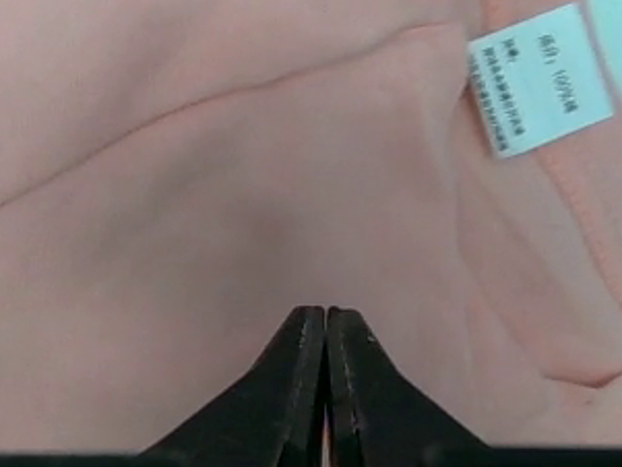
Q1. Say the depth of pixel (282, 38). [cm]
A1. 15.8 cm

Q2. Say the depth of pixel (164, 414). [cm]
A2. 14.8 cm

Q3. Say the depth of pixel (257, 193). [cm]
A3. 15.7 cm

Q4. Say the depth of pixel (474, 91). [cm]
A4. 17.2 cm

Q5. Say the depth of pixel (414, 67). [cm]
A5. 16.7 cm

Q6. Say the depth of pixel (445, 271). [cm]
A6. 17.1 cm

